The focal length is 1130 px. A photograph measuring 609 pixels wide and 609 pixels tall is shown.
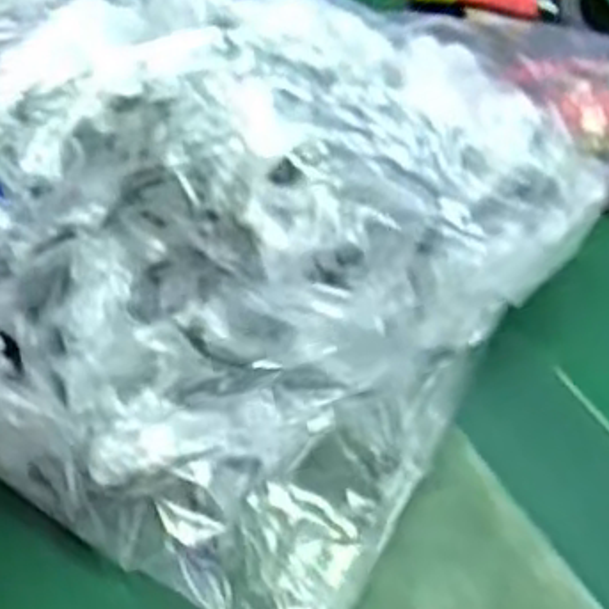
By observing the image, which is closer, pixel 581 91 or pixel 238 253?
pixel 238 253

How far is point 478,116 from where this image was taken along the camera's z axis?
1.526ft

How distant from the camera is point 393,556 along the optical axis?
0.41m

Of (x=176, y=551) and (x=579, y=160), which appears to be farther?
(x=579, y=160)

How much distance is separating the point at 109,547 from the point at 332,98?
19.0 centimetres

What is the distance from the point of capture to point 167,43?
431 millimetres

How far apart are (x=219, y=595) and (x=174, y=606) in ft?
0.06

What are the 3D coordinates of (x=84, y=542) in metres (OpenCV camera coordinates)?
(-0.083, 0.089, 0.413)

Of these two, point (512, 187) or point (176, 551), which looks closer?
point (176, 551)

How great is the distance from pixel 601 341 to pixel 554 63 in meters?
0.12

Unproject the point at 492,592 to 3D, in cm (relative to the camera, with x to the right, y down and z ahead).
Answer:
(6.7, 10.3, 40.7)

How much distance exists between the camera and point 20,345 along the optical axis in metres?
0.41

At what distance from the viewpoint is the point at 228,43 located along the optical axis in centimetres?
43.5

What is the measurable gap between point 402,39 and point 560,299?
12.6 cm

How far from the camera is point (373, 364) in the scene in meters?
0.42

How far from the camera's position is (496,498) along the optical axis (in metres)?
0.43

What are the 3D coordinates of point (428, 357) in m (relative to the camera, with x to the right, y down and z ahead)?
(0.047, 0.021, 0.440)

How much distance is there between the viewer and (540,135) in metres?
0.47

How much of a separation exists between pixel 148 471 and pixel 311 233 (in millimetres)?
108

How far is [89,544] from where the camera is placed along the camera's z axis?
413 millimetres

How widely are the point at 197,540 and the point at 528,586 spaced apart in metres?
0.12
